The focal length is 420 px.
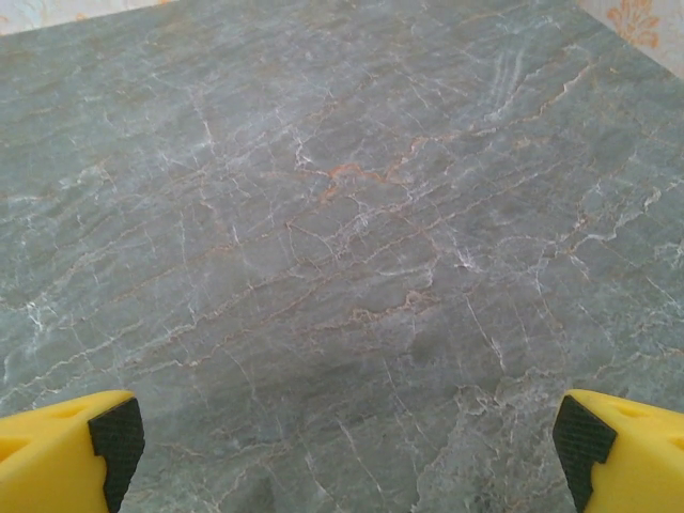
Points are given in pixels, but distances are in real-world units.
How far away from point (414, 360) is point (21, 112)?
303mm

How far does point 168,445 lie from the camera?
14.5cm

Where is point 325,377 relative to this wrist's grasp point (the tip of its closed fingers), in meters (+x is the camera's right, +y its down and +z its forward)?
(-0.008, 0.011, 0.061)

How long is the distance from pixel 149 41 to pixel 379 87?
19.5 centimetres

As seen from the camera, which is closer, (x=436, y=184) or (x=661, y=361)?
(x=661, y=361)

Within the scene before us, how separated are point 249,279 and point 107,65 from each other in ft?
0.772

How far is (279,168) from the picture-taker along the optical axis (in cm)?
22.3

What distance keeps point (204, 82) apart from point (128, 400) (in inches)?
9.68

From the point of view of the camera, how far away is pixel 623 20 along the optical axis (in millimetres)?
333

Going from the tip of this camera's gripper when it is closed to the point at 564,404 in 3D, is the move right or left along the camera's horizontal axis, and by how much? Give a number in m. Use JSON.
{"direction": "right", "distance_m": 0.047}

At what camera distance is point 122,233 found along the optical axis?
0.205 meters

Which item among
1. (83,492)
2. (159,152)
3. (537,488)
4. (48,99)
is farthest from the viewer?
(48,99)

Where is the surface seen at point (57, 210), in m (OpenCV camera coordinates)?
(-0.153, -0.023, 0.219)

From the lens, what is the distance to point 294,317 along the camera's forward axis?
0.170m

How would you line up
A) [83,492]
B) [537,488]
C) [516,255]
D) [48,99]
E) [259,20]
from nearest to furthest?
[83,492]
[537,488]
[516,255]
[48,99]
[259,20]

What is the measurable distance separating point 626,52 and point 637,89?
4.0 centimetres

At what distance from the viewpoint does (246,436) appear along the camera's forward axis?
144 millimetres

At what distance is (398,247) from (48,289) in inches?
6.30

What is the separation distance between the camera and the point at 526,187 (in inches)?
7.91

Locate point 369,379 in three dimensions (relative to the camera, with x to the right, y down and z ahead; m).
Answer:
(0.008, 0.046, 0.152)

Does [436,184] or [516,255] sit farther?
[436,184]

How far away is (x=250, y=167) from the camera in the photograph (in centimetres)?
22.6

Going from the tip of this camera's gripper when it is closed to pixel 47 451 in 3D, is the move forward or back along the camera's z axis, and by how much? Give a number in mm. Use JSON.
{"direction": "back", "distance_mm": 27}

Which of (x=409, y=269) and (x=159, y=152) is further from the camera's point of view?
(x=159, y=152)

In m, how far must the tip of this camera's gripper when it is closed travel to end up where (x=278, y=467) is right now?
0.061

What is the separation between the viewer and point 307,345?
0.532 feet

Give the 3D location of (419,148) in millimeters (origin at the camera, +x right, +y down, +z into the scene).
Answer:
(39, -56, 224)
